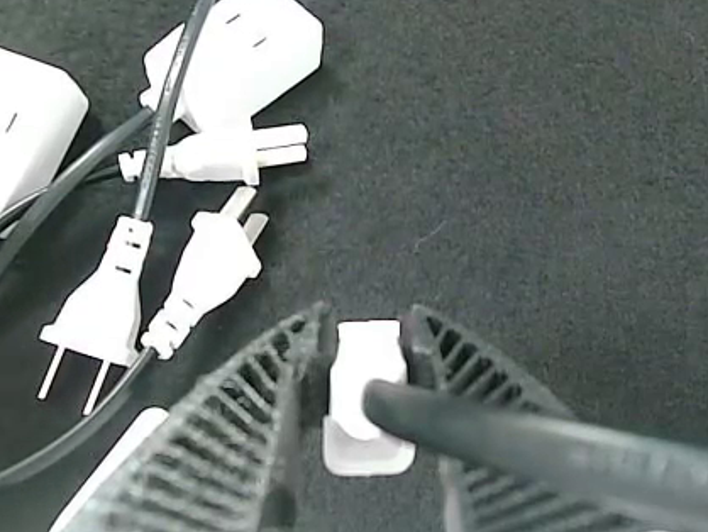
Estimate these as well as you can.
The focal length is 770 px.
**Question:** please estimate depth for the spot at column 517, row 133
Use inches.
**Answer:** 9.5

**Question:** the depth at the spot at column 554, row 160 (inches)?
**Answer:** 9.4

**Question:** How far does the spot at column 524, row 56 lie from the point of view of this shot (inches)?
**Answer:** 9.8

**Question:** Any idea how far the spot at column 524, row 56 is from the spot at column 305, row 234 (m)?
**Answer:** 0.095

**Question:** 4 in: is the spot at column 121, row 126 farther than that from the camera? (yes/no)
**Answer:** yes

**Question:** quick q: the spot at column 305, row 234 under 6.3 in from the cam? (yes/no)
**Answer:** no

